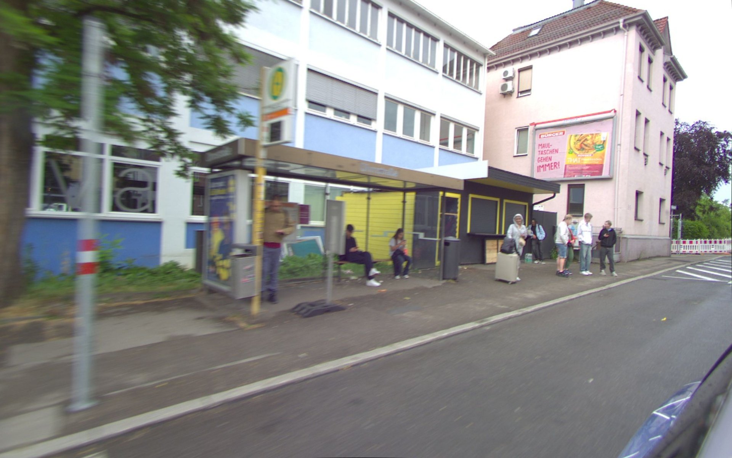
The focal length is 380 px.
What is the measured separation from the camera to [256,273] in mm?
5454

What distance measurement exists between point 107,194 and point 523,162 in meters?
19.0

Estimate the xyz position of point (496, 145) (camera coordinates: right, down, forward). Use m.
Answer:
(7.85, -4.36, 21.84)

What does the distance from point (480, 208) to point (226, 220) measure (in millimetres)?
8188

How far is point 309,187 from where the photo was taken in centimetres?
1325

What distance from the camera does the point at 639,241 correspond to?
1767 centimetres

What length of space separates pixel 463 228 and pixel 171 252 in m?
8.59

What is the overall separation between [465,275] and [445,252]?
1.13 metres

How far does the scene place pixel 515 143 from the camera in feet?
72.7

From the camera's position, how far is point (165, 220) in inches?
398

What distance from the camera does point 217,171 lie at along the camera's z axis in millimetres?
6422

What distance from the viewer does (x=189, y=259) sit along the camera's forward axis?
9.51m

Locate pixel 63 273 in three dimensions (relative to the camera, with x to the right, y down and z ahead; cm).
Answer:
(-620, 98, 789)

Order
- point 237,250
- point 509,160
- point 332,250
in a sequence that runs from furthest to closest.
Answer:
point 509,160 → point 332,250 → point 237,250

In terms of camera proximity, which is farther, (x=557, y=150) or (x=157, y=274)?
(x=557, y=150)

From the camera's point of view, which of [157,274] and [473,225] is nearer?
[157,274]

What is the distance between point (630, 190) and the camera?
16.9m

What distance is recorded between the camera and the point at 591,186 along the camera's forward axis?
18.1 metres

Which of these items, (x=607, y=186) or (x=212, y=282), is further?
(x=607, y=186)

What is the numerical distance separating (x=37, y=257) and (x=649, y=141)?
81.4 ft

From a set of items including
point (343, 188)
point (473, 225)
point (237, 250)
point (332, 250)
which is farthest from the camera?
point (343, 188)

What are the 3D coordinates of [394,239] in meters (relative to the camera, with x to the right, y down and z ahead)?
(0.84, 0.38, 9.64)

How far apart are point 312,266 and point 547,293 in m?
5.73
